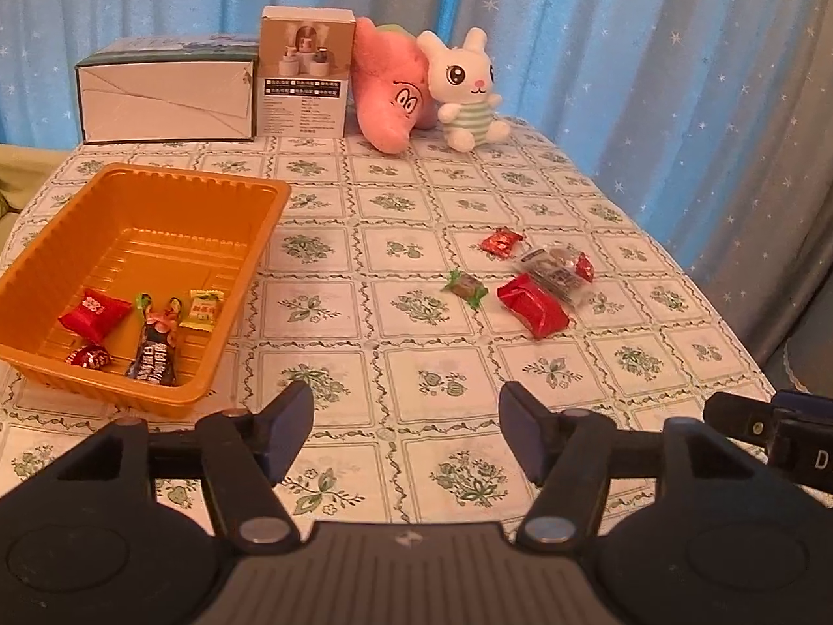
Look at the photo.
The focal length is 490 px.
What's the minimum gripper opening that fits around the pink plush at pixel [392, 92], in metres? Round it. 0.11
Ranking the dark bar at pixel [155, 359] and the white flat box at pixel [167, 98] by distance from the camera, which comes out farther? white flat box
The pink plush at pixel [392, 92] and the green-ended candy at pixel [465, 288]: which is further from the camera? pink plush
What's nearer the camera in this picture, the orange tray at pixel [264, 239] or the brown product box at pixel [307, 69]? orange tray
